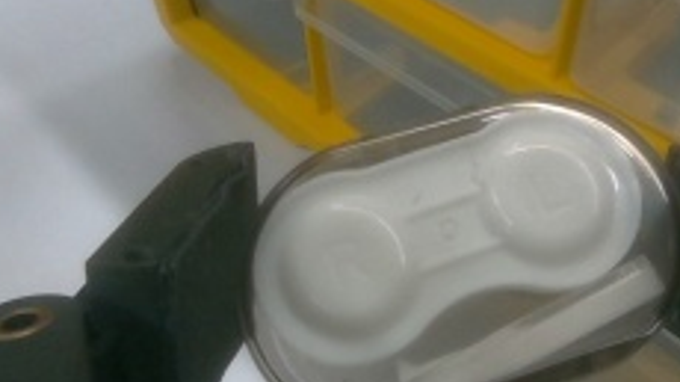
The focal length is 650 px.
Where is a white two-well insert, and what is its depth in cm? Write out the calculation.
Pixel: (465, 259)
Endpoints: (253, 325), (663, 182)
Span in the image = sqrt((663 - 253)**2 + (325 - 182)**2) = 434 px
True span ~ 5.3 cm
Depth = focal length * true span / span in the image = 650 * 5.3 / 434 = 7.9 cm
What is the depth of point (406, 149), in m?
0.08
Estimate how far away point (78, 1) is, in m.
0.43
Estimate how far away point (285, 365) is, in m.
0.07
